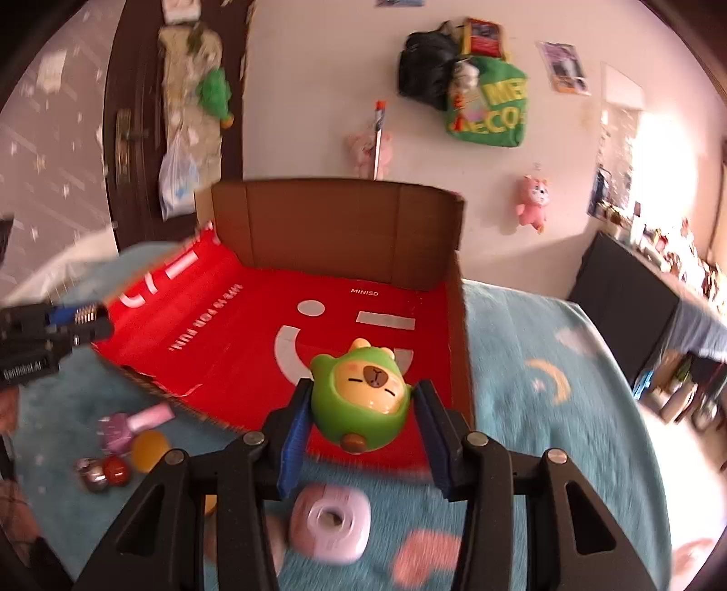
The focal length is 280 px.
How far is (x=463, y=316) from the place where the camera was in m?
0.19

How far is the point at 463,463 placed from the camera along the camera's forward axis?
67 mm

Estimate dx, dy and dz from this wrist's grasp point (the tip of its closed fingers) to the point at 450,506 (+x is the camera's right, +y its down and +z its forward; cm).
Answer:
(5.6, 9.0, 1.8)

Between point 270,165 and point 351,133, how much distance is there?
436mm

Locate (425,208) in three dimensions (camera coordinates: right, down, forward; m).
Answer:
(0.070, -0.122, 0.298)

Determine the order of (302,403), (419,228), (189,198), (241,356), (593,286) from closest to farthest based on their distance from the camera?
(302,403) → (241,356) → (419,228) → (189,198) → (593,286)

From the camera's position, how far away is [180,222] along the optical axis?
0.89 meters

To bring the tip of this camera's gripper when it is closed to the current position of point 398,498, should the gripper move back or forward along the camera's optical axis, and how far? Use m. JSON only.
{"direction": "forward", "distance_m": 0.024}

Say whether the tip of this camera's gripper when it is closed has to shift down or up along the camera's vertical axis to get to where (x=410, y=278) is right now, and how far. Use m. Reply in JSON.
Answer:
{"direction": "up", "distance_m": 0.083}

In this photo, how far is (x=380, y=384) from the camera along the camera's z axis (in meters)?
0.10

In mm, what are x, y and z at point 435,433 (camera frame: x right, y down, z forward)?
(22, 37, 80)

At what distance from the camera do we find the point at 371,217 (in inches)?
12.63

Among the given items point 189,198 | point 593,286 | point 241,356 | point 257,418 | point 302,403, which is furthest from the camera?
point 593,286

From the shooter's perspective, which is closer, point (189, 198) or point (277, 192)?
point (277, 192)

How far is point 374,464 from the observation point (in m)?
0.14

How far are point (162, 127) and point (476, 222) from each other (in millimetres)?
1352

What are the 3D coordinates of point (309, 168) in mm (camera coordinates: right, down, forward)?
(-258, -688, 1156)

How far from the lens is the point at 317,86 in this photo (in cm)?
91.3

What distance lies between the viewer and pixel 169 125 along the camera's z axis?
0.62 meters

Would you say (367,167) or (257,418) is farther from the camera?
(367,167)

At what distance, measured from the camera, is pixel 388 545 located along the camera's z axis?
0.413 ft

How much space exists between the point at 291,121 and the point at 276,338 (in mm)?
1219

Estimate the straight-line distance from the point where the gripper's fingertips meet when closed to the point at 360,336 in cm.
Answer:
15.8

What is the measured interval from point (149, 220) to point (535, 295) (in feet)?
3.71

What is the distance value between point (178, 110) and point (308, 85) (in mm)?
590

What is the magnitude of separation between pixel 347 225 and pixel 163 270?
0.25 meters

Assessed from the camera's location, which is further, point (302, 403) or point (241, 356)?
point (241, 356)
